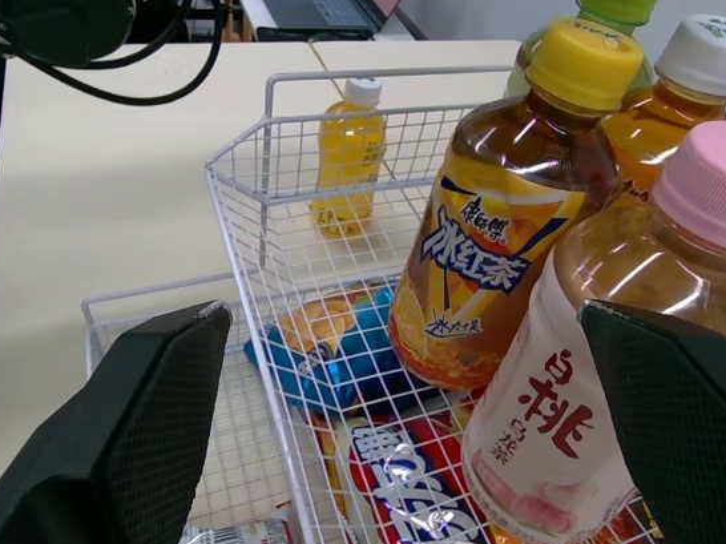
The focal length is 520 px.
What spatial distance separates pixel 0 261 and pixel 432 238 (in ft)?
1.312

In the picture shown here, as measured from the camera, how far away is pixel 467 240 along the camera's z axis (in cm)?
20.3

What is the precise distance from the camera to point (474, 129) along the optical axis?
0.638ft

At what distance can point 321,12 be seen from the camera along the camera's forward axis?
120.8 centimetres

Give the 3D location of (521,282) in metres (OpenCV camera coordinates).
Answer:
(0.063, 0.004, 0.205)

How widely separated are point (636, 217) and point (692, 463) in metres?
0.094

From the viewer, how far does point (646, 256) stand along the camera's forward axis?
5.43 inches

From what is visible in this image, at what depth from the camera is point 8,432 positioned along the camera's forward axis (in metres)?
0.346

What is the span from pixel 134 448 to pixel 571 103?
168mm

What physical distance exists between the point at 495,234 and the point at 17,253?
42.8 centimetres

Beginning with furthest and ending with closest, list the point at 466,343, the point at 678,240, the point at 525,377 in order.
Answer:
the point at 466,343 > the point at 525,377 > the point at 678,240

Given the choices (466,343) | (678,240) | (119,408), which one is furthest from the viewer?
(466,343)

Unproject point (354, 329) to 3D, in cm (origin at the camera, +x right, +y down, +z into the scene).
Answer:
(-0.6, 3.5, 32.0)

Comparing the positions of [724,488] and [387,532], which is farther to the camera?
[387,532]

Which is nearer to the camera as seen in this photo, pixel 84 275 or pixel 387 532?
pixel 387 532

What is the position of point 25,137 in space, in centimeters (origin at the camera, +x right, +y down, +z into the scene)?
(-35.7, -14.2, 54.6)

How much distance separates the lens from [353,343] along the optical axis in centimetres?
31.5

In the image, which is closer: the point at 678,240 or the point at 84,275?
the point at 678,240

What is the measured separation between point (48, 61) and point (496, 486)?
314 millimetres

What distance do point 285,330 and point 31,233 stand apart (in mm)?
280

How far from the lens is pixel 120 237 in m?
0.476

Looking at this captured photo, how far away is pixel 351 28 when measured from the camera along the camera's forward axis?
1173 millimetres

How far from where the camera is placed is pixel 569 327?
14.9cm
